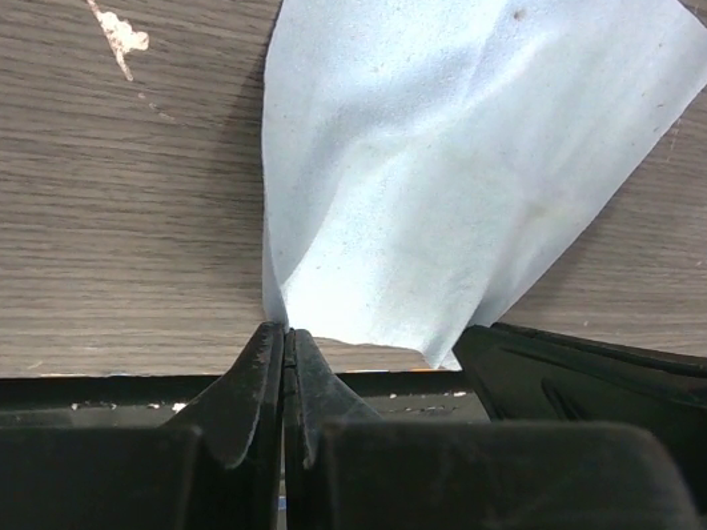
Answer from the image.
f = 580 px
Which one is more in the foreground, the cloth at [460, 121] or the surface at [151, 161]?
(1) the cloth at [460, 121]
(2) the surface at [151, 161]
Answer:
(2)
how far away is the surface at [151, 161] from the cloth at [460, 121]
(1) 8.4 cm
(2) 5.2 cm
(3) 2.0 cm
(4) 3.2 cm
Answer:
(1)
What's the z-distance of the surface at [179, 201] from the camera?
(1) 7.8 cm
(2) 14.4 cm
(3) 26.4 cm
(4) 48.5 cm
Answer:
(2)
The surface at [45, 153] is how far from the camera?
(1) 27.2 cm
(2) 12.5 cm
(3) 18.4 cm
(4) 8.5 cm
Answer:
(2)
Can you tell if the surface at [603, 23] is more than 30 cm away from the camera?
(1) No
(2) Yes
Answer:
(1)
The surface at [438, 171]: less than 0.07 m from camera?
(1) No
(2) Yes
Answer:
(1)
